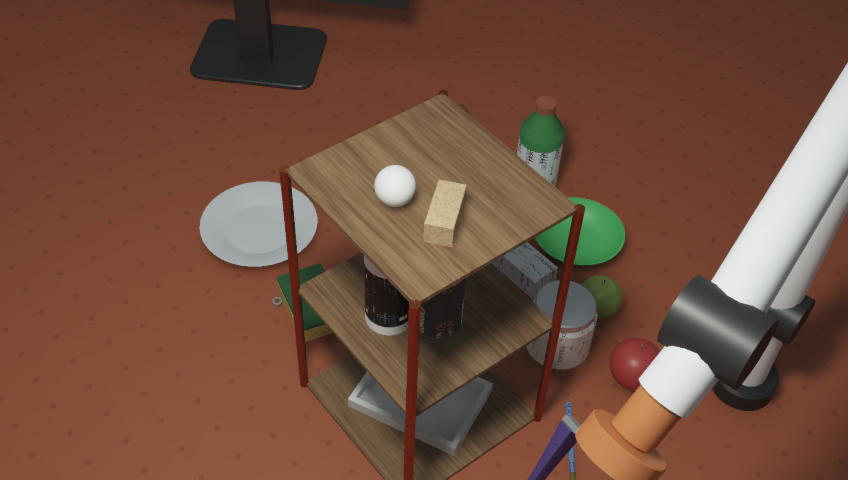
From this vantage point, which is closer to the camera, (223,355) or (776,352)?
(776,352)

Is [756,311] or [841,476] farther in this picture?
[841,476]

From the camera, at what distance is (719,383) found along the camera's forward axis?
1.40 meters

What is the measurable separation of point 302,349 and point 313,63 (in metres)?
0.69

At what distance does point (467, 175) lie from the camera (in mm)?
1124

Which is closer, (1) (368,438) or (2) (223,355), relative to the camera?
(1) (368,438)

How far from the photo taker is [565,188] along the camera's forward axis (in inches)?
66.36

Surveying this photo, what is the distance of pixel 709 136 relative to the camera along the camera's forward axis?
1.78 m

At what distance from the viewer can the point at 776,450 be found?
1.37m

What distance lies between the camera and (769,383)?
4.592 feet

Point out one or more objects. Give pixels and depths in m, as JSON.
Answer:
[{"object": "jar", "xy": [572, 325], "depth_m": 1.378}, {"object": "plate", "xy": [255, 224], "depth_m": 1.606}]

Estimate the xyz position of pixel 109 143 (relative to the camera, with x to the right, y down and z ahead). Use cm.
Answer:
(-51.4, -15.8, 172.3)

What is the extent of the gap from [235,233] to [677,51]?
35.09 inches

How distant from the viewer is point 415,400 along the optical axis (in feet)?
3.67

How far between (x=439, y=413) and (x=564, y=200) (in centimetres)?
40.8

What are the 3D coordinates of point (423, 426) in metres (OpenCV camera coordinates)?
(-0.001, 0.242, 1.369)

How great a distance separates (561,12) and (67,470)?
1222 mm

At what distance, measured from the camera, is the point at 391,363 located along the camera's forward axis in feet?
3.93
